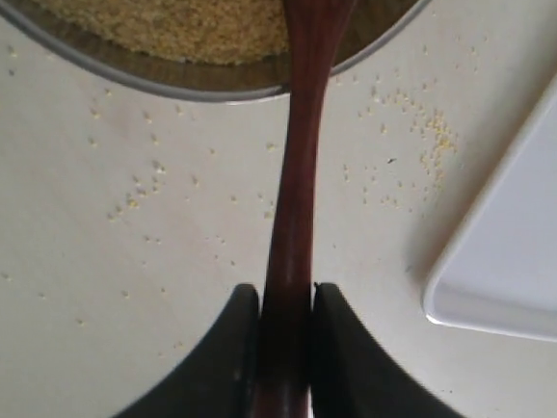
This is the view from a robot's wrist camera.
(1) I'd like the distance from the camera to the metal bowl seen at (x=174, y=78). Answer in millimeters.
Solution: 116 mm
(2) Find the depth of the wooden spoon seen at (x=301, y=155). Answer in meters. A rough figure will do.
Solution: 0.11 m
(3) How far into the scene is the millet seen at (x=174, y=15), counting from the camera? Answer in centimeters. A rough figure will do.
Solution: 12 cm
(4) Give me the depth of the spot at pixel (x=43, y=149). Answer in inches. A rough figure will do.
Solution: 7 in
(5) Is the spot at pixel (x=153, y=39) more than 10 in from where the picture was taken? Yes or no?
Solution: No
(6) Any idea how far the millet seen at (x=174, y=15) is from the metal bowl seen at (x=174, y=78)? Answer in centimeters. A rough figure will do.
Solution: 2 cm
